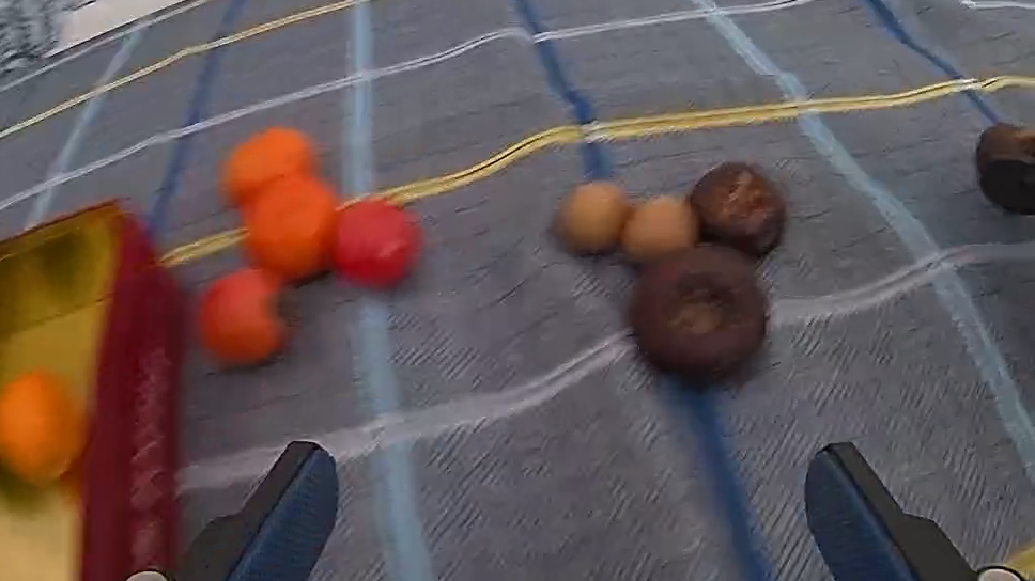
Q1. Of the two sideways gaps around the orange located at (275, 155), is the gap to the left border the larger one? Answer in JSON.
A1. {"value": "no"}

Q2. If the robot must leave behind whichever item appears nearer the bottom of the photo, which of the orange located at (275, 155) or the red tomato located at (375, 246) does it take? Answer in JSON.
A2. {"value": "the orange"}

